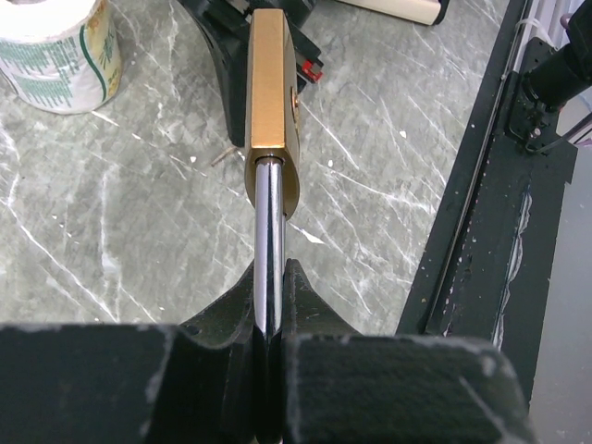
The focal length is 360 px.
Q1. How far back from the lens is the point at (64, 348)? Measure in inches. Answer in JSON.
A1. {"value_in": 1.3}

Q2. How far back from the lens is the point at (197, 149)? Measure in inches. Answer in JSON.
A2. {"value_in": 14.0}

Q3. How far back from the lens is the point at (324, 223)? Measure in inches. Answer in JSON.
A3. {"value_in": 14.5}

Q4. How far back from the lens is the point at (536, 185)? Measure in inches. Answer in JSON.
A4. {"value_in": 17.9}

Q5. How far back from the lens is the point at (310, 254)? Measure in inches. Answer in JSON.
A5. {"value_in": 13.9}

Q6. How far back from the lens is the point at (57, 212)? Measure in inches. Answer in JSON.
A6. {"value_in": 12.0}

